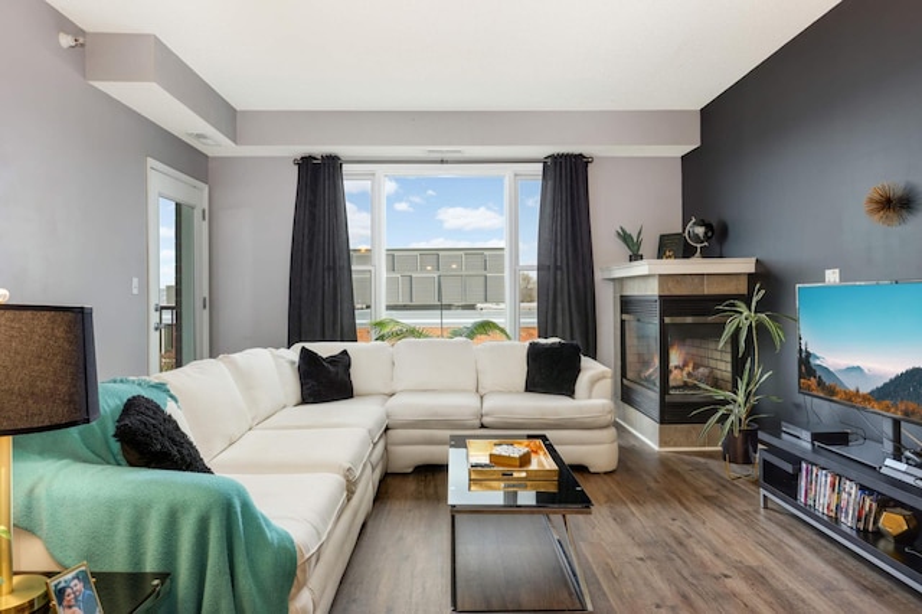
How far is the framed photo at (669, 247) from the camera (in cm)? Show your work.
Edge pixels: (657, 247), (686, 247)
Actual span ≈ 24.7 cm
Span in the image = 686 - 657 = 29 px
Focal length ≈ 570 px
Distance = focal length · actual span / span in the image = 570 · 24.7 / 29 = 485.5 cm
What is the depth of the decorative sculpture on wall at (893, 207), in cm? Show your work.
Edge pixels: (863, 204), (917, 204)
Actual span ≈ 25.9 cm
Span in the image = 917 - 863 = 54 px
Distance = focal length · actual span / span in the image = 570 · 25.9 / 54 = 273.4 cm
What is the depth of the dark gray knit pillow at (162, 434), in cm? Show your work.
Edge pixels: (134, 395), (197, 473)
Actual span ≈ 30.4 cm
Span in the image = √((197 - 134)² + (473 - 395)²) = 100 px
Distance = focal length · actual span / span in the image = 570 · 30.4 / 100 = 173.3 cm
